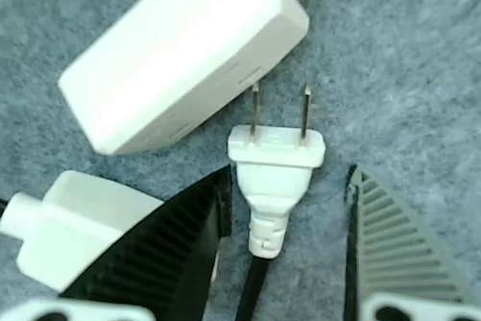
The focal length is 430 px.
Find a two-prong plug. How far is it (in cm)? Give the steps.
Position in the image: (276, 163)
Edge pixels: (238, 184), (319, 166)
Span in the image = sqrt((319 - 238)^2 + (184 - 166)^2) = 83 px
Actual span: about 2.4 cm
Depth = focal length * actual span / span in the image = 430 * 2.4 / 83 = 12.4 cm
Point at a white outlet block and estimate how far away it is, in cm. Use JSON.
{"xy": [185, 41], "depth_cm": 10.3}
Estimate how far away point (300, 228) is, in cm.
14.5
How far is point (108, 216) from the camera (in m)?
0.131
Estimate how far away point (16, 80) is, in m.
0.145
